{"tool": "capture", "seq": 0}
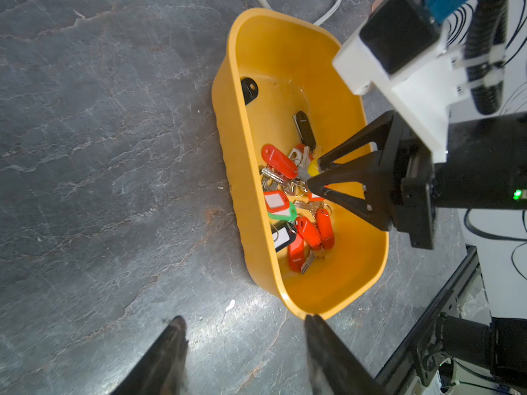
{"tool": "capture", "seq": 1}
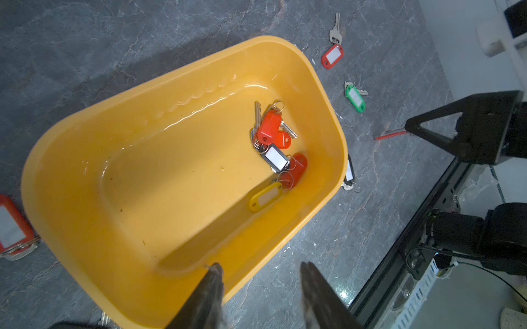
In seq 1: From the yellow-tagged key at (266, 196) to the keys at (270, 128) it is 8.0 centimetres.
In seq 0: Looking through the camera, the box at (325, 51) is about 24.1 centimetres away.
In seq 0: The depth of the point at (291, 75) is 27.3 centimetres.
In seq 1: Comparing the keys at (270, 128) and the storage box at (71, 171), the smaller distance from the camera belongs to the storage box.
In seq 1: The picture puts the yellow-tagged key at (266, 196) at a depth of 22.7 centimetres.
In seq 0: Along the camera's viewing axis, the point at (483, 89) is 13.6 centimetres out.
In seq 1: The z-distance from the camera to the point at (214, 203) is 20.7 centimetres.
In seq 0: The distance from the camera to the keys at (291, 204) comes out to 25.5 centimetres.
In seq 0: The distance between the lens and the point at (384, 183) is 17.0 centimetres.
